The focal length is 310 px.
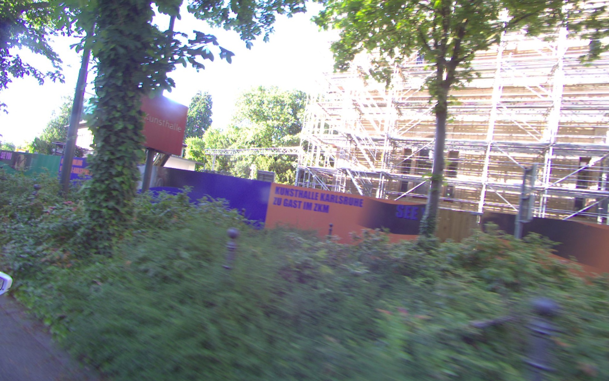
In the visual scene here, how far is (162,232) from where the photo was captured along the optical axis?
216 inches

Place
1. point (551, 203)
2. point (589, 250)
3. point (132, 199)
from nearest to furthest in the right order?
point (132, 199)
point (589, 250)
point (551, 203)

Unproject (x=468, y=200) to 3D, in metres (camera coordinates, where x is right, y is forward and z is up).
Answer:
(9.43, 18.16, -0.07)

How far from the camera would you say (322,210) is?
936 cm

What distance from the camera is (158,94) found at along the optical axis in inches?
188

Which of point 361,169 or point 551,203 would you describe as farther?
point 361,169

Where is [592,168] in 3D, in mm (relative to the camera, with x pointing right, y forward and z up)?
(14739, 16128, 1494)

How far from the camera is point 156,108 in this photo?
822 cm

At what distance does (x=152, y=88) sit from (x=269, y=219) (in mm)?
5790

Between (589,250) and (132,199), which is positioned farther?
(589,250)

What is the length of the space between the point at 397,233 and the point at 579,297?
5.28 meters

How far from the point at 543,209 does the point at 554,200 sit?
2926 mm

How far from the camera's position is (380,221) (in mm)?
9016

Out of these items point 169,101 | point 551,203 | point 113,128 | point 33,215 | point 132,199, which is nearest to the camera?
point 113,128

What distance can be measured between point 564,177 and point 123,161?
20.0 meters

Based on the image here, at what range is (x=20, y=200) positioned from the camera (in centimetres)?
579

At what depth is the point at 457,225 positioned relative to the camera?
8226 mm

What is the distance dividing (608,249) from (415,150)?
13.6 meters

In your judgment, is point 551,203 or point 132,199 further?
point 551,203

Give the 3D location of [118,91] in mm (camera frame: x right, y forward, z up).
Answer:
(-2383, 3985, 1310)

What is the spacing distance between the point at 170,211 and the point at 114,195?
1909mm

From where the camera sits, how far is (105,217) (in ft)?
13.2

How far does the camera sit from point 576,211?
16.4 meters
